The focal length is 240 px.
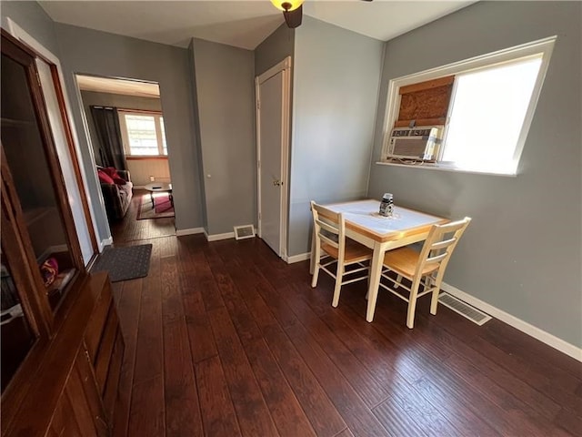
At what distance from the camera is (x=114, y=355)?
1350mm

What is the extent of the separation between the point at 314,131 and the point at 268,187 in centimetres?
92

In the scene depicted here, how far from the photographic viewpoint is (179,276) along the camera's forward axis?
253 cm

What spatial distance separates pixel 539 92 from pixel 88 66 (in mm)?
4109

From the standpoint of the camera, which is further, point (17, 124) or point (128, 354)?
point (128, 354)

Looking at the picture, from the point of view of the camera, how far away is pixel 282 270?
2684 mm

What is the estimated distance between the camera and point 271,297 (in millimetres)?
2234

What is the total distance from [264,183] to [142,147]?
516cm

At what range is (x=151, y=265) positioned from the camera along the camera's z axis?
272cm

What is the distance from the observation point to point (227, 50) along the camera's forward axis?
290 cm

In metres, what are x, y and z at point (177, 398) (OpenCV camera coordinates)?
(-0.63, 1.00, 1.35)

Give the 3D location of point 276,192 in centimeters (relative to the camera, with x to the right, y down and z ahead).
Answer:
(-17, -31, 289)

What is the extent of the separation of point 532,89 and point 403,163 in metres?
1.07

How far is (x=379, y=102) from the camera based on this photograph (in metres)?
2.79

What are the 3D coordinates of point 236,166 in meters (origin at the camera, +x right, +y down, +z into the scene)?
(-0.74, -0.72, 3.33)

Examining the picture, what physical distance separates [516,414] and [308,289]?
5.03 feet

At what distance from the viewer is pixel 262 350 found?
5.47 feet

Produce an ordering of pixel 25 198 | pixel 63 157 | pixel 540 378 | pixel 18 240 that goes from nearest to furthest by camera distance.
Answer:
pixel 18 240
pixel 25 198
pixel 540 378
pixel 63 157

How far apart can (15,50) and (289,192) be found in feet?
6.63

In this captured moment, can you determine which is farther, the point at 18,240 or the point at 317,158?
the point at 317,158

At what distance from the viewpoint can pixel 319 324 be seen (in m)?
1.92

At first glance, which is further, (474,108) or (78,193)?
(78,193)

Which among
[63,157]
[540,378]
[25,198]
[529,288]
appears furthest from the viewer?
[63,157]
